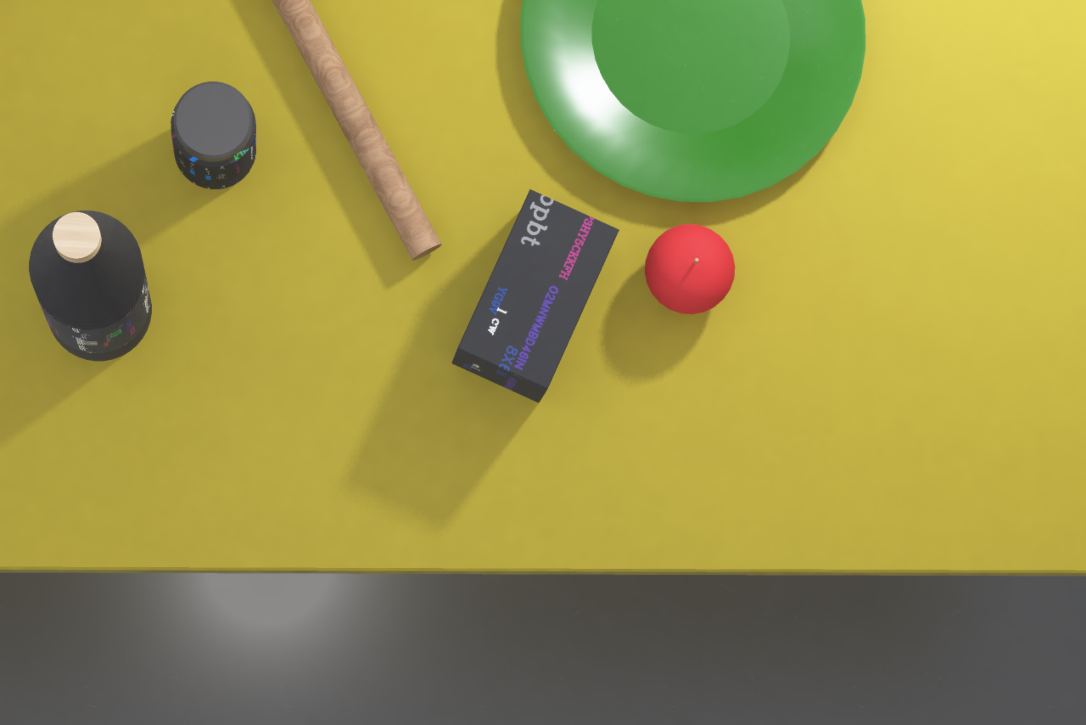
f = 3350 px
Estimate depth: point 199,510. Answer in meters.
2.42 metres

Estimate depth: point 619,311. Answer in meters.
2.47 metres

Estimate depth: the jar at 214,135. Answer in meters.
2.35 metres

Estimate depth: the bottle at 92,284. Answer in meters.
2.21 metres

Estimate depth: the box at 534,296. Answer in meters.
2.39 metres

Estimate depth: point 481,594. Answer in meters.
3.16 metres

